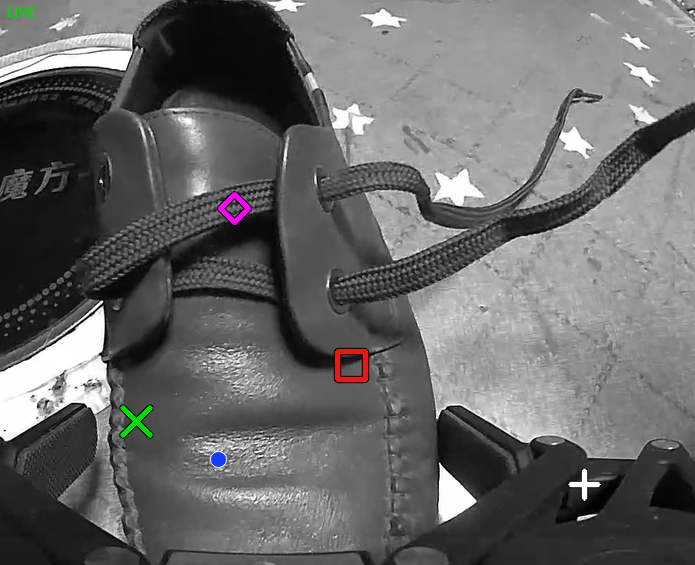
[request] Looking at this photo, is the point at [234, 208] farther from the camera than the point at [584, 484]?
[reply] Yes.
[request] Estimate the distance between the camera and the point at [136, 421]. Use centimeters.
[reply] 10.9 cm.
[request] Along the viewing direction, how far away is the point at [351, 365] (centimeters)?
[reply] 12.1 cm.
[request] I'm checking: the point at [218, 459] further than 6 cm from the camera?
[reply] Yes.
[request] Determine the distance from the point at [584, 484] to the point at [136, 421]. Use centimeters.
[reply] 9.5 cm.
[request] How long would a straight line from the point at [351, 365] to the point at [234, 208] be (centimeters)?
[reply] 4.4 cm.
